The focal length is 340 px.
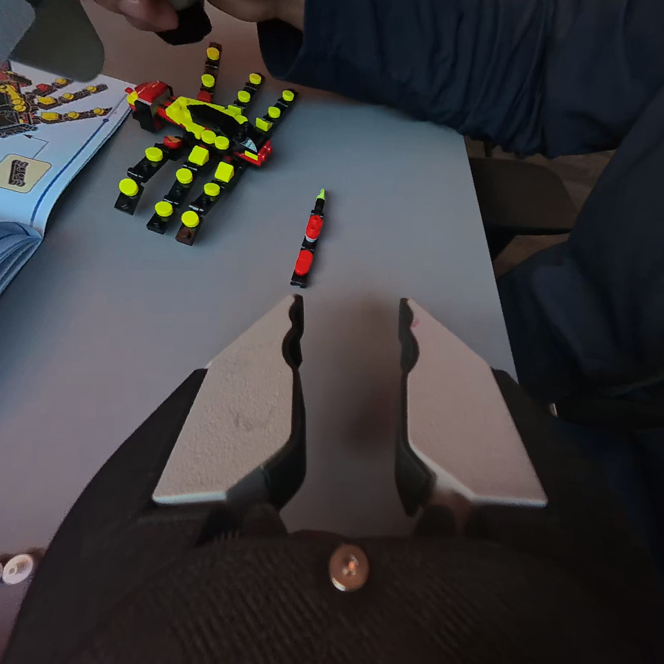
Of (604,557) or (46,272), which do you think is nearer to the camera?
(604,557)

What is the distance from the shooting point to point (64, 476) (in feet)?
0.446

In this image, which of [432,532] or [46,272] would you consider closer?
[432,532]

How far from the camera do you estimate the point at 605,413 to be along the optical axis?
0.178 m

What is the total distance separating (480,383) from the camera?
0.282 feet

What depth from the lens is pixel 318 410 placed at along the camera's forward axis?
0.165 meters

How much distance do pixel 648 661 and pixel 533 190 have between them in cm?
41.7

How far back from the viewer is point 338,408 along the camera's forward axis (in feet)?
0.548

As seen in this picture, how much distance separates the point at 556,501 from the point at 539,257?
258 millimetres

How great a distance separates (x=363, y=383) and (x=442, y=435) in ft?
0.336

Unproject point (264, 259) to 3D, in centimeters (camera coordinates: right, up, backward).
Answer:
(-3.6, 4.1, -19.5)

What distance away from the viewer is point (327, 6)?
0.199 metres

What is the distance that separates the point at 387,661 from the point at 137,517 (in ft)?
0.152

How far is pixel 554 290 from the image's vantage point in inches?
9.10

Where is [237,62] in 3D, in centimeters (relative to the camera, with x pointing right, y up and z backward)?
(-6.9, 20.6, -26.5)

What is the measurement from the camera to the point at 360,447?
0.528 ft

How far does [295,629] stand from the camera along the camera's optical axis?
0.044m

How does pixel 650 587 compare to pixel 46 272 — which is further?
pixel 46 272

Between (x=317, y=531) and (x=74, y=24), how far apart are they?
0.776 feet

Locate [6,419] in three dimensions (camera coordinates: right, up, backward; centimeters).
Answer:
(-12.4, -3.4, -14.1)
